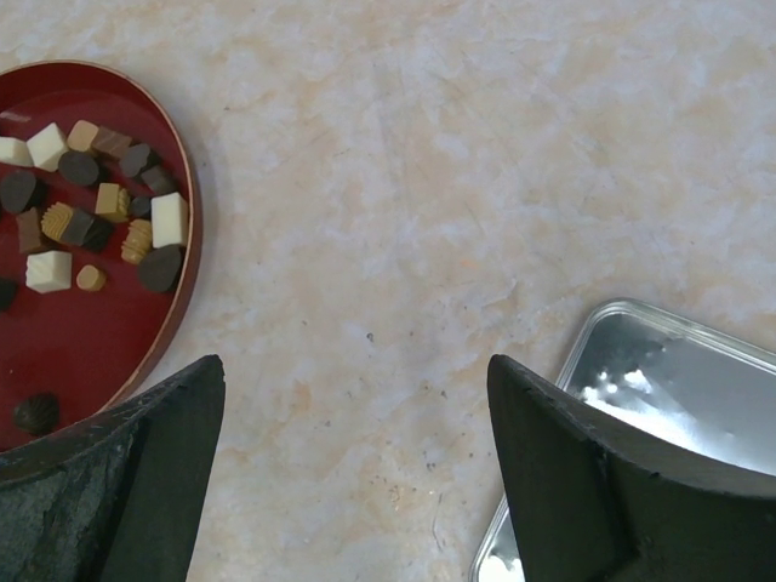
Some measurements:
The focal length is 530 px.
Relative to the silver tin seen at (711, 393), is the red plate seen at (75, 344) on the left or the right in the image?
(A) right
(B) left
(B) left
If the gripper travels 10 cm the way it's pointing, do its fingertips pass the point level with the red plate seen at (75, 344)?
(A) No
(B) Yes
(A) No
